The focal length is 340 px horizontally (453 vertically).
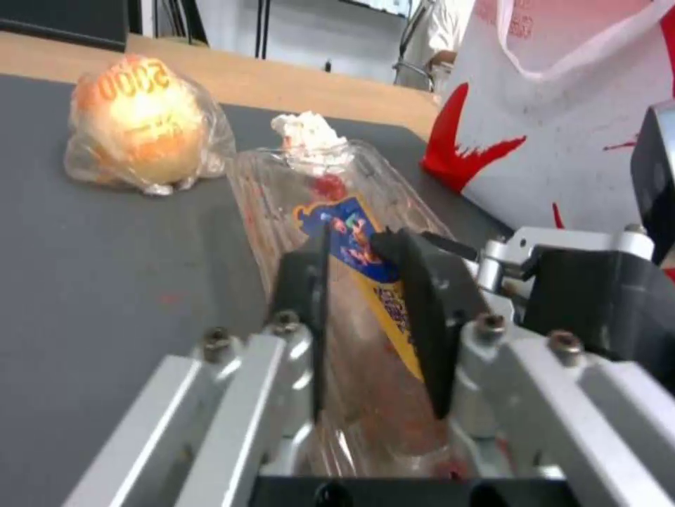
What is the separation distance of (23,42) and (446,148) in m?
0.497

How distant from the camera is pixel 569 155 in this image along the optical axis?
0.839 ft

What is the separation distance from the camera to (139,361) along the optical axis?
14.7 centimetres

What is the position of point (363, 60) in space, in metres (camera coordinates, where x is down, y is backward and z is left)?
(-1.336, -3.111, -0.235)

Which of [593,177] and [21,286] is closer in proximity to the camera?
[21,286]

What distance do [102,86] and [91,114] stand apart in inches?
0.59

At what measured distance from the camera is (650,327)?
4.04 inches

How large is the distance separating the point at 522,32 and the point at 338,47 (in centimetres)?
296.8

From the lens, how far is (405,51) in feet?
7.289

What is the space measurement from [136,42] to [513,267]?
58.9 centimetres

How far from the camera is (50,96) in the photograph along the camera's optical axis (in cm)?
30.3

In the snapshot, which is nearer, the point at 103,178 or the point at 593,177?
the point at 103,178

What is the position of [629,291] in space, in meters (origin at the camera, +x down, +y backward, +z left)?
(0.008, -0.102, -0.088)

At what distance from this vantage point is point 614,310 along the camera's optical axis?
0.103 metres

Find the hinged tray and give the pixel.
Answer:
(352, 232)

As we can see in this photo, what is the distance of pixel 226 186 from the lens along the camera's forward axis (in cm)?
26.8

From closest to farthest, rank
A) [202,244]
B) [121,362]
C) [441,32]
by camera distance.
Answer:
[121,362]
[202,244]
[441,32]

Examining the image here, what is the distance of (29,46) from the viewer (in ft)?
1.275
